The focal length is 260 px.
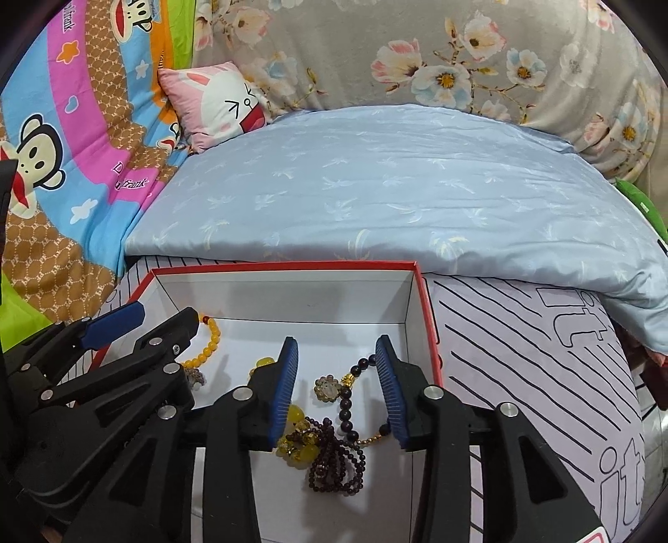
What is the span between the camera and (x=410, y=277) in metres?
0.173

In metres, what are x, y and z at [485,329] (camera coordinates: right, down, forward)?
(0.126, 0.041, 0.190)

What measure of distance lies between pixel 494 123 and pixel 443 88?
21.5 cm

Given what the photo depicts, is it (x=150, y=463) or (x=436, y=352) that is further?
(x=436, y=352)

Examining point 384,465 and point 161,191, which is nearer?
point 384,465

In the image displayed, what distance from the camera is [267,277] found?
0.610 feet

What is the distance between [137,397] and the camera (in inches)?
2.44

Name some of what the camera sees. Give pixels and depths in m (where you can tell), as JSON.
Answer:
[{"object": "striped cloth", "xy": [543, 376], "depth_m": 0.147}, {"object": "floral pillow", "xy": [459, 54]}, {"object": "flower brooch", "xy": [328, 387], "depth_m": 0.166}]

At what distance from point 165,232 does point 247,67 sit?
854 mm

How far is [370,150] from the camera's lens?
1.465 ft

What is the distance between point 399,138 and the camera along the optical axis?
0.513 m

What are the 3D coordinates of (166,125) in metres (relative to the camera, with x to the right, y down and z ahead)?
(-0.499, -0.459, 0.540)

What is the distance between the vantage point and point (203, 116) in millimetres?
595

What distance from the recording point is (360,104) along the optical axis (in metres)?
0.789

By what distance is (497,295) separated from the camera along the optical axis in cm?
21.3

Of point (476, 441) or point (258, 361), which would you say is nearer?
point (476, 441)

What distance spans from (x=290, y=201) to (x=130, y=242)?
10.24 inches

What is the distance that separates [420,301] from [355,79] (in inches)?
36.01
